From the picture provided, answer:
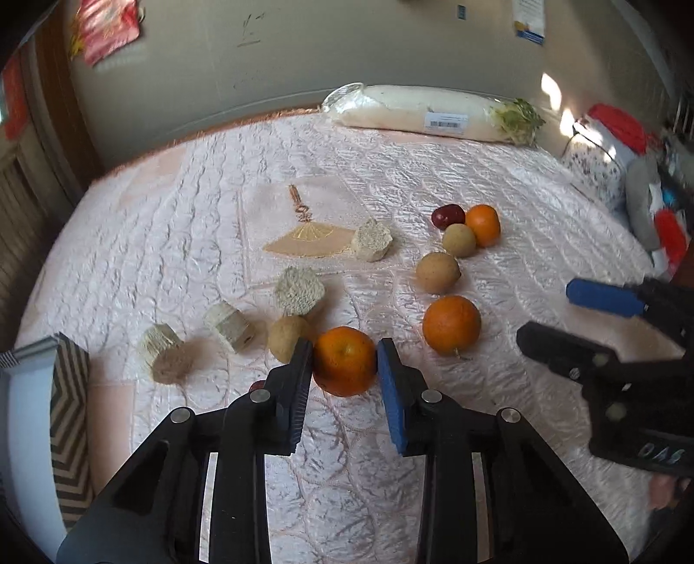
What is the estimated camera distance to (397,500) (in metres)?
0.094

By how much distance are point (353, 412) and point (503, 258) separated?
159 mm

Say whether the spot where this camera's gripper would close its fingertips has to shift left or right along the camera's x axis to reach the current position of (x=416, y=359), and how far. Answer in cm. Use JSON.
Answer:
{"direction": "right", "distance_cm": 4.1}

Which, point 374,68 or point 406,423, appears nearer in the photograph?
point 406,423

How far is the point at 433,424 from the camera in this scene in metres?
0.069

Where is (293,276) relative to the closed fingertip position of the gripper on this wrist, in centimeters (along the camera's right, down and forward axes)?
(-2.9, -3.9, 2.5)

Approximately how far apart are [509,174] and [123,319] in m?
0.421

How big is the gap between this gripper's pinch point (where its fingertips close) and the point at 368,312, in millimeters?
37

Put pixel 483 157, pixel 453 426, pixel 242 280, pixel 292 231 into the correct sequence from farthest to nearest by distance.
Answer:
pixel 483 157, pixel 292 231, pixel 242 280, pixel 453 426

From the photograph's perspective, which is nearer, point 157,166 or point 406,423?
point 406,423

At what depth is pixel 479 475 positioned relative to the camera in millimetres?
95

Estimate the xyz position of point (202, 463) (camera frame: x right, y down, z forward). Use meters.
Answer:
(-0.044, 0.056, 0.060)

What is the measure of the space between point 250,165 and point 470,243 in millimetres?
251

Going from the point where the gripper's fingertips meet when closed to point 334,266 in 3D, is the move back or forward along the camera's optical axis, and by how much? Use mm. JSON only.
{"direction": "forward", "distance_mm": 52}

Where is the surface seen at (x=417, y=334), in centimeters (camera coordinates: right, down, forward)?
(4.3, 3.0, 14.9)

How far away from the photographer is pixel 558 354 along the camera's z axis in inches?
3.34

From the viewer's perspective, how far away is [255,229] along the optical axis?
8.22 inches

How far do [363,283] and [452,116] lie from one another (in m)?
0.274

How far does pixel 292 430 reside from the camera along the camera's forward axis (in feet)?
0.235

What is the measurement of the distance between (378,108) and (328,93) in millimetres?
371

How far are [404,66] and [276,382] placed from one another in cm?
77.0

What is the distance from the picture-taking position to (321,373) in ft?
0.381

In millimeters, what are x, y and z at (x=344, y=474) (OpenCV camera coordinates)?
(1, 92, 104)

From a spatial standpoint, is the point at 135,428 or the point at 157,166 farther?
the point at 157,166

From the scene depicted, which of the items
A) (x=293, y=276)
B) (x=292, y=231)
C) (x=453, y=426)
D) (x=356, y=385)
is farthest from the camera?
(x=292, y=231)

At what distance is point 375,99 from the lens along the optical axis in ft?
0.918

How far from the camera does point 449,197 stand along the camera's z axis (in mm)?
231
